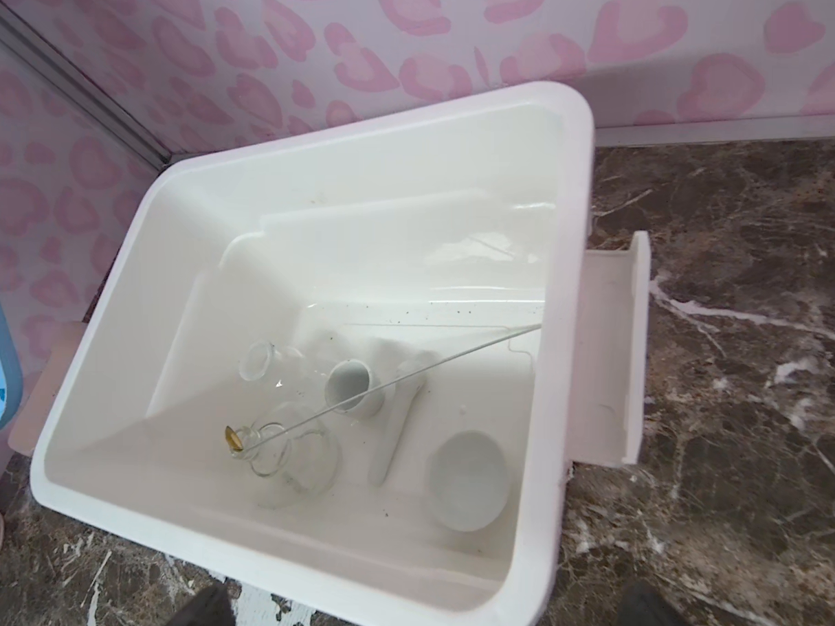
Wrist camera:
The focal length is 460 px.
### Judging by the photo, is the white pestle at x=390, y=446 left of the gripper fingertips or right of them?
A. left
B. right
A

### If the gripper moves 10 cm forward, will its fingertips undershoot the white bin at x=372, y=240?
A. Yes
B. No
A

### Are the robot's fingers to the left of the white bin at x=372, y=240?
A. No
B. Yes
A

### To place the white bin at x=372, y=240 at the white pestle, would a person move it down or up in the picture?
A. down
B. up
A

